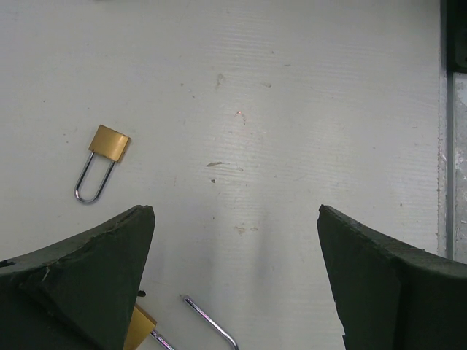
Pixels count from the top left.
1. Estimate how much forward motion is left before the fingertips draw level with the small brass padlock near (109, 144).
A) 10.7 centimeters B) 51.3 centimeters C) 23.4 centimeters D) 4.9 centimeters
A
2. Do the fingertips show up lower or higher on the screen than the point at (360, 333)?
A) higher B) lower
A
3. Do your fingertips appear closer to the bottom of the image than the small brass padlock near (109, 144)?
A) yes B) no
A
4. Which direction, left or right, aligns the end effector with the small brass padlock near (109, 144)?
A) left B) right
A
